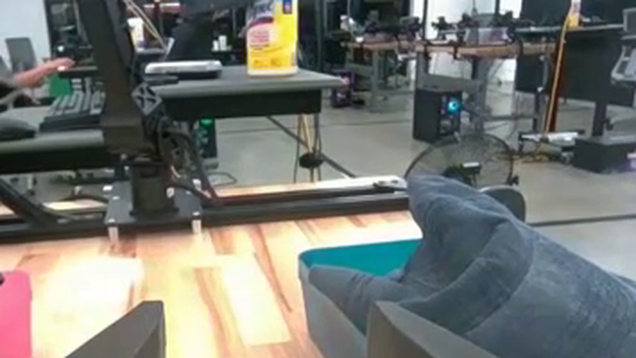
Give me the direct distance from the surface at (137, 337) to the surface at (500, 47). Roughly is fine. About 5.0 metres.
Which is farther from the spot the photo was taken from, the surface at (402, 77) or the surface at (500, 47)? The surface at (402, 77).
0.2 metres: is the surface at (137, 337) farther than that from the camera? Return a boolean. False
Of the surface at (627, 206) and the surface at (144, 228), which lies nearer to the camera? The surface at (144, 228).
